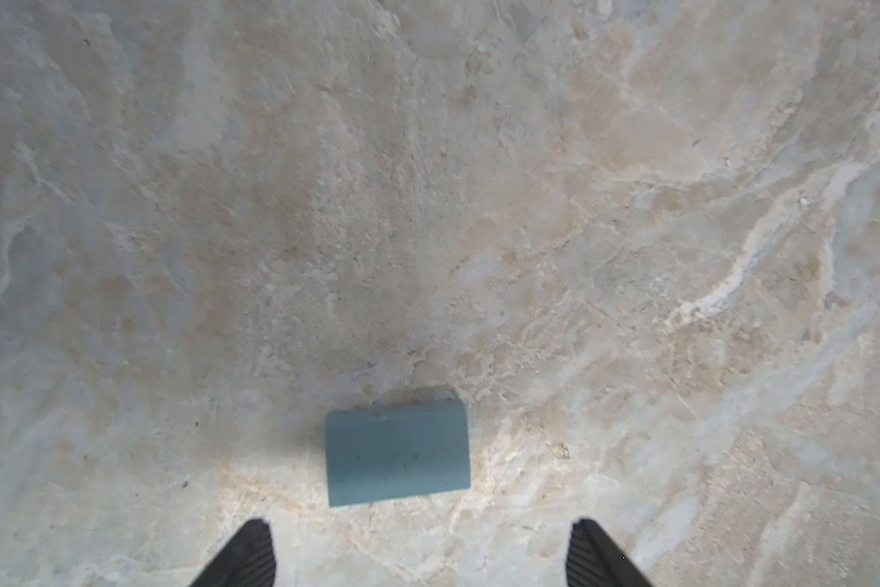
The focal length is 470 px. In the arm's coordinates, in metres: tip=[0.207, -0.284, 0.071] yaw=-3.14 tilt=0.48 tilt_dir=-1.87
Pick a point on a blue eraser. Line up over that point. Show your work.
Blue eraser: at (398, 451)
Going straight down, the gripper lands at: (400, 445)
Gap right in the image: about -0.001 m
Gap up in the image: about -0.002 m
Image right, in the arm's axes = (cos(yaw), sin(yaw)) = (cos(-3.14), sin(-3.14)) = (-1.000, -0.002)
Image up, in the arm's axes = (-sin(yaw), cos(yaw)) = (0.002, -1.000)
Move = gap right * image right + gap up * image up = -0.001 * (-1.000, -0.002) + (-0.002) * (0.002, -1.000) = (0.001, 0.002) m
Goal = tip + move = (0.207, -0.284) + (0.001, 0.002) = (0.208, -0.282) m
Distance to move = sqrt(0.001^2 + 0.002^2) = 0.002 m
Already lined up (within 0.02 m)? 0.002 < 0.02, so yes
